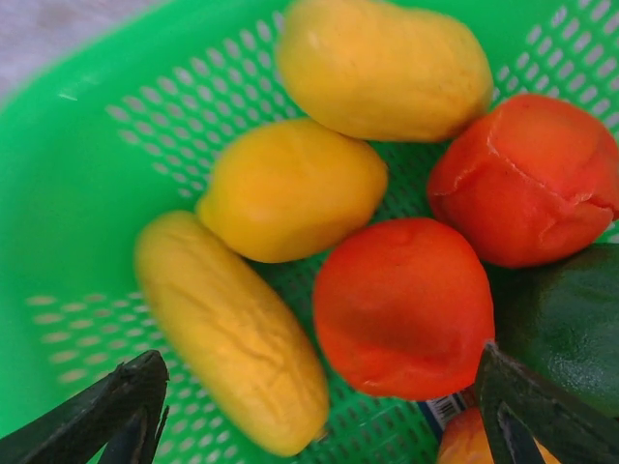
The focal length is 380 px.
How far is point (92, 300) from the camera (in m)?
0.150
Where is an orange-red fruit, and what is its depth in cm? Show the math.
Pixel: (525, 183)
Edges: (473, 124), (591, 242)
Apparent size = √((591 − 473)² + (242 − 124)²) = 167 px
True size ≈ 6.5 cm
Distance from the camera = focal length × true size / apparent size = 380 × 6.5 / 167 = 14.8 cm
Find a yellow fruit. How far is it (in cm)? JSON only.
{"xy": [226, 323], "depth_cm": 15.2}
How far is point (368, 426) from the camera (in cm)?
18.5
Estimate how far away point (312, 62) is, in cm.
13.4
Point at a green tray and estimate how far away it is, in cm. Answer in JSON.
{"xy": [112, 139], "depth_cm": 15.1}
